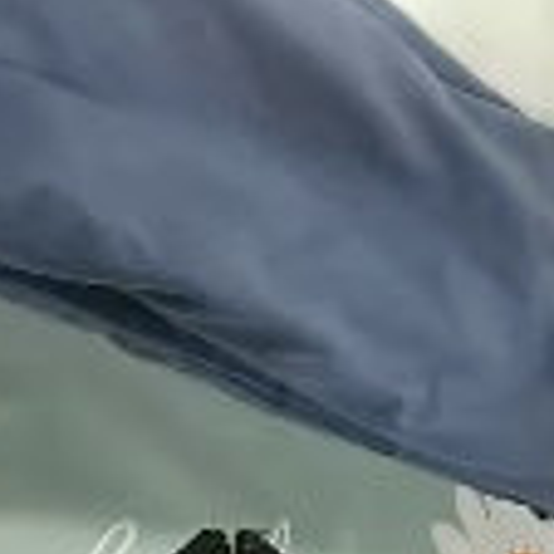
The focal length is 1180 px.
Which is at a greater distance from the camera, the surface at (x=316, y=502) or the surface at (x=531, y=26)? surface at (x=531, y=26)
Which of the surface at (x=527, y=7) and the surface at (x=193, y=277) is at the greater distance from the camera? surface at (x=527, y=7)
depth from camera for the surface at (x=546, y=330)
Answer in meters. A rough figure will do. 0.51
